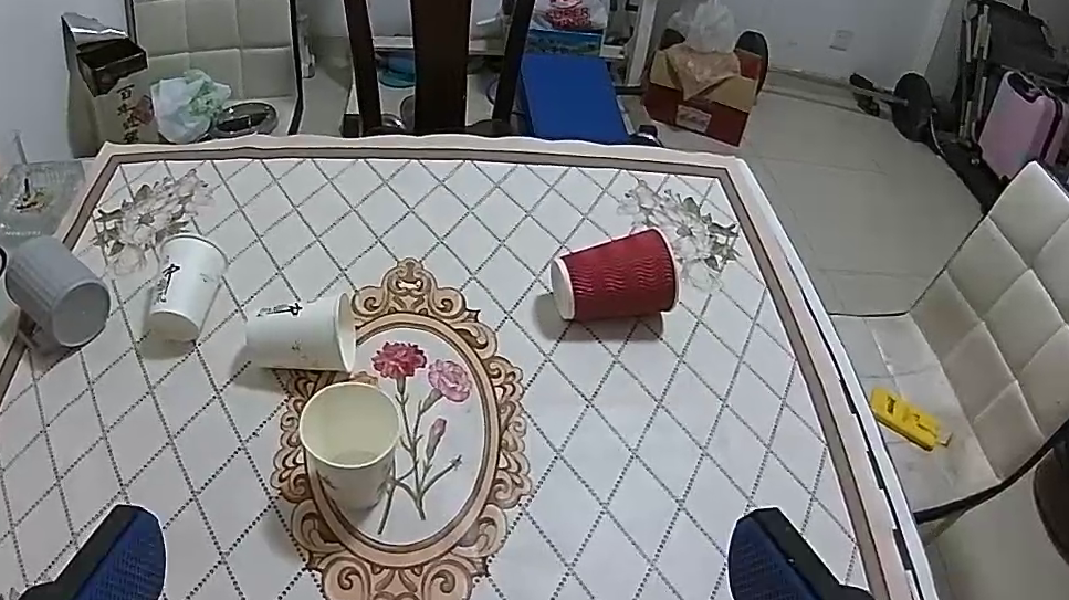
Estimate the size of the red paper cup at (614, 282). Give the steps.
Physical size ≈ 12.3 cm
Edge pixels: (555, 300), (674, 265)
Size in the image = √((674 − 555)² + (300 − 265)²) = 124 px
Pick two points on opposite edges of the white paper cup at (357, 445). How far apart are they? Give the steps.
Physical size ≈ 7.1 cm
Edge pixels: (300, 435), (394, 452)
Size in the image = √((394 − 300)² + (452 − 435)²) = 96 px
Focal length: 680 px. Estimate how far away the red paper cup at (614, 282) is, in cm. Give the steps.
Distance from the camera = focal length × physical size ÷ size in the image = 680 × 12.3 ÷ 124 = 67.5 cm
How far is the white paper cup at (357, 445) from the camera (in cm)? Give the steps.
Distance from the camera = focal length × physical size ÷ size in the image = 680 × 7.1 ÷ 96 = 50.3 cm
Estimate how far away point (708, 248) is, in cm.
77.9
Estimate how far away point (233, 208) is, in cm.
79.5
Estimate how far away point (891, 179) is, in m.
2.282
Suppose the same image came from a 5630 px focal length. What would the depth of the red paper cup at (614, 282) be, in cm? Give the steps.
Distance from the camera = focal length × physical size ÷ size in the image = 5630 × 12.3 ÷ 124 = 558.5 cm
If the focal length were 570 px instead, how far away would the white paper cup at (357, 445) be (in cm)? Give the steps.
Distance from the camera = focal length × physical size ÷ size in the image = 570 × 7.1 ÷ 96 = 42.2 cm
